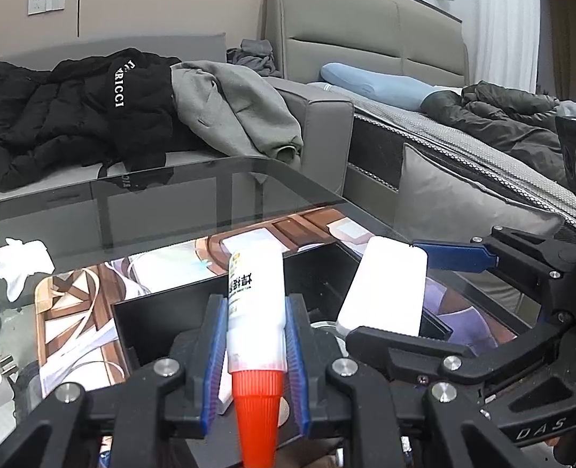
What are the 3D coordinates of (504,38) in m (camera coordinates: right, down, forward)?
(1.664, -1.407, 1.726)

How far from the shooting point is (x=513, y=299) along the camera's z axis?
0.63 metres

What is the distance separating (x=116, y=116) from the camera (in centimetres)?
68.0

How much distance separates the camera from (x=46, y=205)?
40.2cm

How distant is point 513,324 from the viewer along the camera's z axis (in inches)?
11.38

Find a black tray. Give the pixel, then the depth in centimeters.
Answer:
[162, 299], 19.0 centimeters

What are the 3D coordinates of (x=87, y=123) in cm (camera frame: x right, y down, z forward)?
(-49.4, -27.3, 67.1)

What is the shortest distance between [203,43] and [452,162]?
109.6cm

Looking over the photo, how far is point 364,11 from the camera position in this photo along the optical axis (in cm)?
149.2

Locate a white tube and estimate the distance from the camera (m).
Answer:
(254, 297), 0.115 m

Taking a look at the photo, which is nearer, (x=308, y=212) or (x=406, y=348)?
(x=406, y=348)

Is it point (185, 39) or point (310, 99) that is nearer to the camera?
point (310, 99)

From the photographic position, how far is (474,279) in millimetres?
654

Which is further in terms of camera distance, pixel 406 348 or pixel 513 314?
pixel 513 314

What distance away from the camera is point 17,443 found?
1.61 inches

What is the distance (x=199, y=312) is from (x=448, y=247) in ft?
0.55

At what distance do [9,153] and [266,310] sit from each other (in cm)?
83.6

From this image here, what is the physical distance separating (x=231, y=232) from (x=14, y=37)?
1.37m

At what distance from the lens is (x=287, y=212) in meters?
0.45
